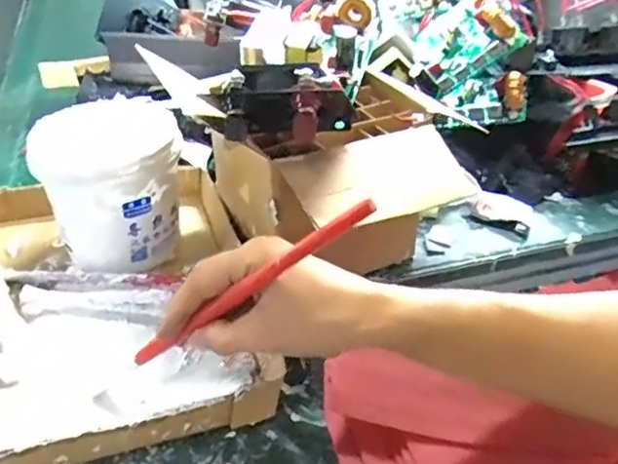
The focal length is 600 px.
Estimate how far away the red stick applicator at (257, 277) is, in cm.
35.1
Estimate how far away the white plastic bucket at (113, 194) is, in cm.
53.7
